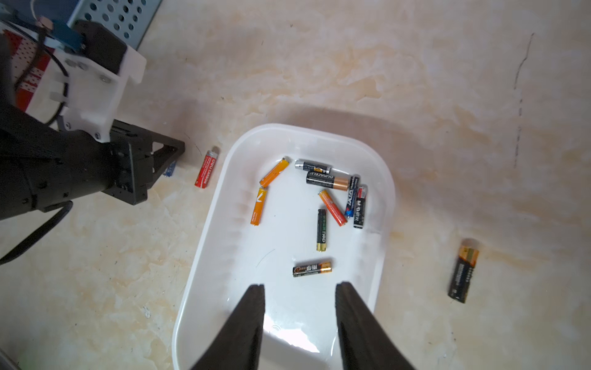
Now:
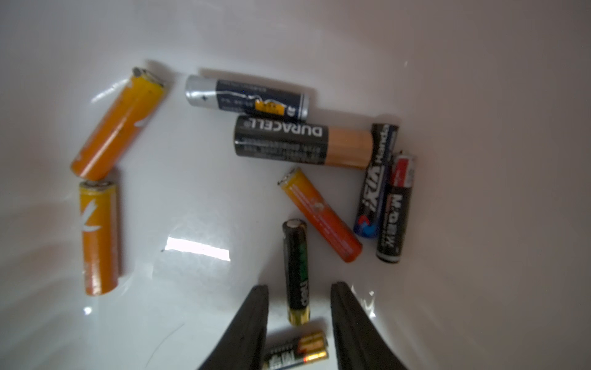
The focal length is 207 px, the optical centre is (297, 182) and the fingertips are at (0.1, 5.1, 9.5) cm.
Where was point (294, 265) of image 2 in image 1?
[320, 223]
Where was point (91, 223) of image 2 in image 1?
[259, 199]
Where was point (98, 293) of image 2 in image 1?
[254, 224]
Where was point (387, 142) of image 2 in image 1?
[354, 182]
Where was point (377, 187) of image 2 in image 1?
[351, 197]
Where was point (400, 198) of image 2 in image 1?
[360, 201]
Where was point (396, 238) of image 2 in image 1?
[359, 217]
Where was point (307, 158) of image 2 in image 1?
[327, 185]
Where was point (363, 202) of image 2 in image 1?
[347, 202]
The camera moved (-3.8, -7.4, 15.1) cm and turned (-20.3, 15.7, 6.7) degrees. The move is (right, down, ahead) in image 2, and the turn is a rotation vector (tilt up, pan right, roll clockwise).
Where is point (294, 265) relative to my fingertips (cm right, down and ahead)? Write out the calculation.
In image 1: (320, 223)
Lens distortion: small
Corrected for the turn = (320, 223) rotated by (20.3, -15.7, -6.7) degrees = (263, 149)
Parallax in y = 149 − 265 = -116 px
Pixels from centre = 149 − 182 = -33 px
Depth = (focal length × move down − pixels from centre × move ahead) ÷ parallax = (207 × (-7.4) − (-33) × 15.1) ÷ (-116) = (-1531.8 − (-498.3)) ÷ (-116) = -1033.5 ÷ (-116) = 8.9 cm
Right of the camera ≈ -0.1 cm
Down from the camera ≈ 3.3 cm
From the fingertips = (right, down, depth) − fingertips = (-0.1, 3.3, 8.9) − (0.1, 5.1, 9.5) = (-0.2, -1.8, -0.6) cm
If I closed now, would that point be between the fingertips? no
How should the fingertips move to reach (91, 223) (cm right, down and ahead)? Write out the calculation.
In image 1: (259, 199)
Lens distortion: small
Corrected for the turn = (259, 199) rotated by (20.3, -15.7, -6.7) degrees = (191, 131)
Parallax in x = 191 − 91 = 100 px
Pixels from centre = 191 − 297 = -106 px
Depth = (focal length × move right − pixels from centre × move ahead) ÷ parallax = (207 × (-3.8) − (-106) × 15.1) ÷ 100 = (-786.6 − (-1600.6)) ÷ 100 = 814 ÷ 100 = 8.1 cm
Right of the camera = (x − centre x) × depth ÷ focal length = (91 − 297) × 8.1 ÷ 207 = -8.1 cm
Down from the camera = (y − centre y) × depth ÷ focal length = (223 − 182) × 8.1 ÷ 207 = 1.6 cm
From the fingertips = (right, down, depth) − fingertips = (-8.1, 1.6, 8.1) − (0.1, 5.1, 9.5) = (-8.2, -3.5, -1.4) cm
If I closed now, would that point be between the fingertips? no
